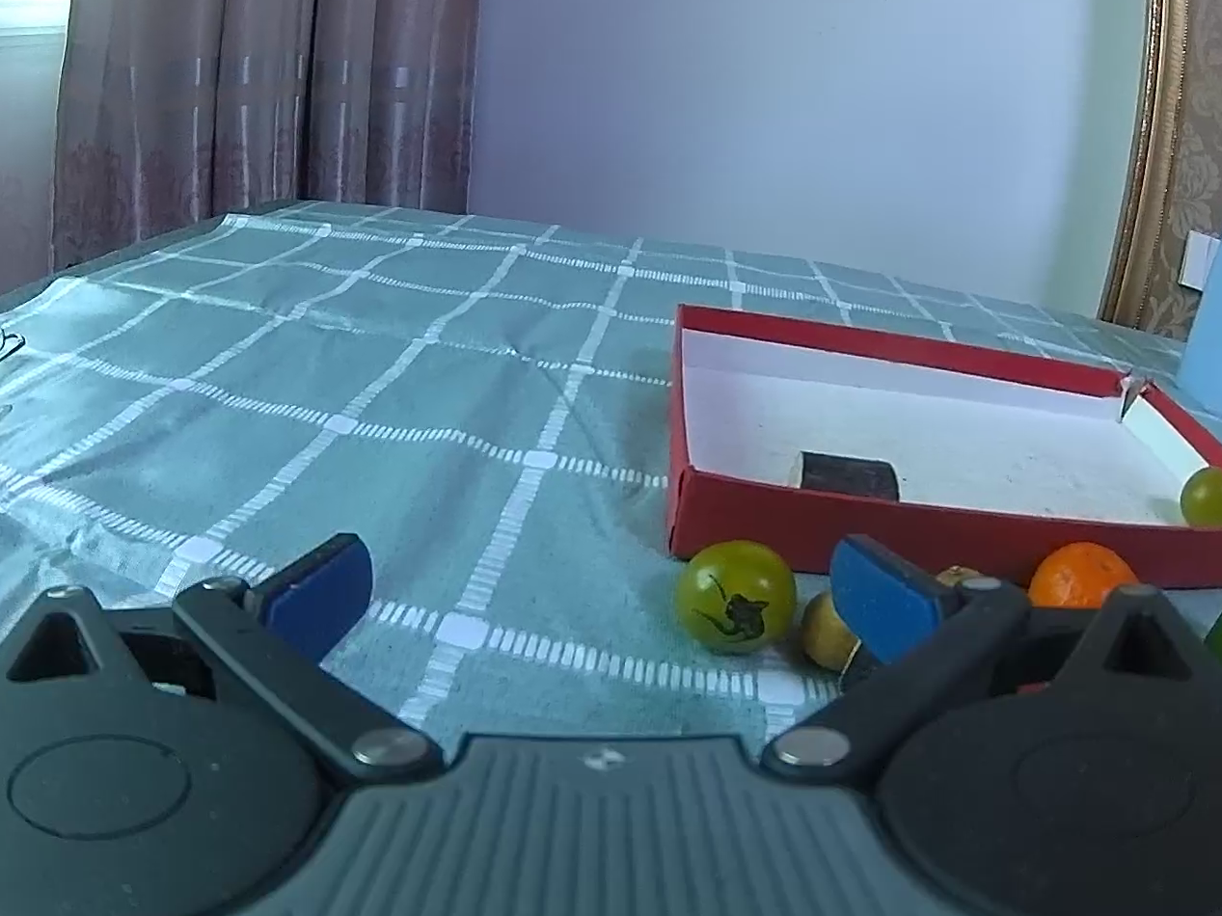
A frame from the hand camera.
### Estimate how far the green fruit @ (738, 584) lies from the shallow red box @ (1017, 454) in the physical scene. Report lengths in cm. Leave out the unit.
23.1

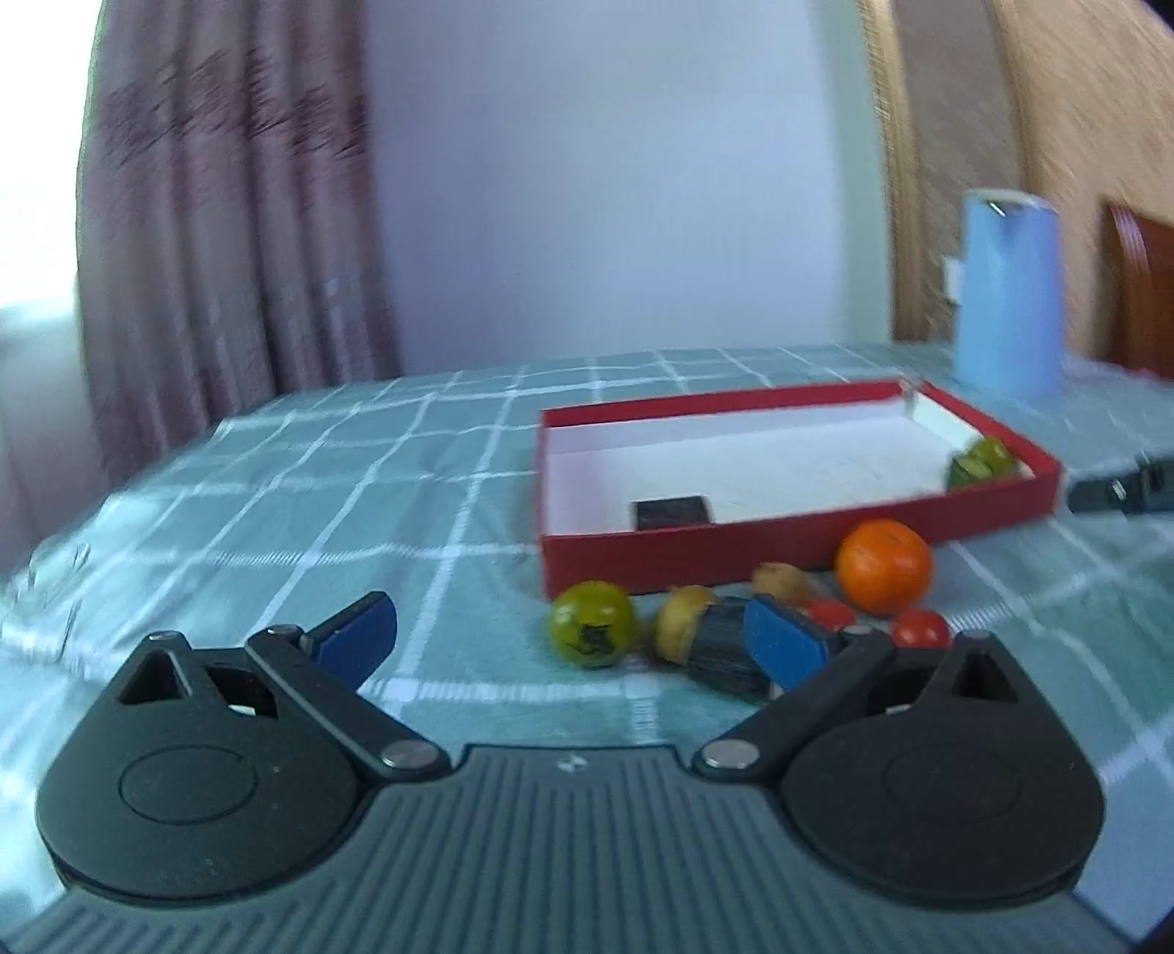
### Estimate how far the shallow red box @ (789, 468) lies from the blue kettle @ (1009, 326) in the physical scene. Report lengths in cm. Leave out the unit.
37.3

